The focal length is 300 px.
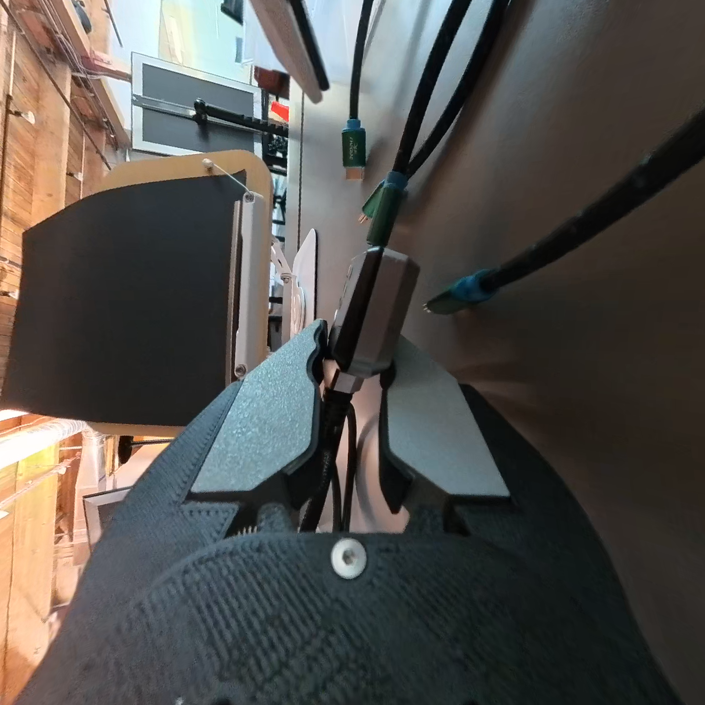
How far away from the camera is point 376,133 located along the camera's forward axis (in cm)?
23.8

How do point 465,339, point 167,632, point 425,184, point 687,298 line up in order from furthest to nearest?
point 425,184 > point 465,339 > point 687,298 > point 167,632

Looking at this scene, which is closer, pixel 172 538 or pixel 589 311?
pixel 172 538

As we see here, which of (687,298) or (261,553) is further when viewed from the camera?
(687,298)

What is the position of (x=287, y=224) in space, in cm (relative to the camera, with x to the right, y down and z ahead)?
(-14.3, -28.1, 65.0)

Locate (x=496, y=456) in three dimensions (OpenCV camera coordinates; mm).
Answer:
(35, 25, 71)

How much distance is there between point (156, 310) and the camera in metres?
0.343

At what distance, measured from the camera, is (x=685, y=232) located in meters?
0.072

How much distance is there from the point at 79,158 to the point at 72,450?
15.635 ft

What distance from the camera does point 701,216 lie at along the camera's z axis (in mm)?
69

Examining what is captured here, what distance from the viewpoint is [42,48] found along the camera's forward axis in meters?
3.872

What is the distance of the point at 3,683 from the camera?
3.628 m

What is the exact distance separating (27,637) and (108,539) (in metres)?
6.758

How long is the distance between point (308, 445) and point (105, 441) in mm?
6089

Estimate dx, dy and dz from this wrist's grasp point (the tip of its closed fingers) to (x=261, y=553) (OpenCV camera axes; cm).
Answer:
(-1.5, 5.0, -10.2)

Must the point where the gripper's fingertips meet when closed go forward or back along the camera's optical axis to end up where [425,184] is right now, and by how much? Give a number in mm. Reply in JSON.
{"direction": "forward", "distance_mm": 22}

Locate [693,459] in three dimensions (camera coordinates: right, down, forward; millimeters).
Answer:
(80, 25, 69)

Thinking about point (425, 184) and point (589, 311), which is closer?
point (589, 311)

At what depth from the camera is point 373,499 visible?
22.1cm

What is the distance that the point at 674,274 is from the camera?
0.073m

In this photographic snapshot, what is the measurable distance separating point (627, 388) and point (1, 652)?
6729 millimetres

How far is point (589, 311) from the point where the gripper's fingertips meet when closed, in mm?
96

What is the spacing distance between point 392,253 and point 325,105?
16.80 inches

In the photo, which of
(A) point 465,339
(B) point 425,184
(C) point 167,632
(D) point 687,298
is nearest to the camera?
(C) point 167,632

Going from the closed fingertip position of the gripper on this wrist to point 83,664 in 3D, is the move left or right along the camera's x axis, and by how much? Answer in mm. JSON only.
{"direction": "left", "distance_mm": 37}

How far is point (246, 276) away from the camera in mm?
313

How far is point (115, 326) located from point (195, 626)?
41.5 centimetres
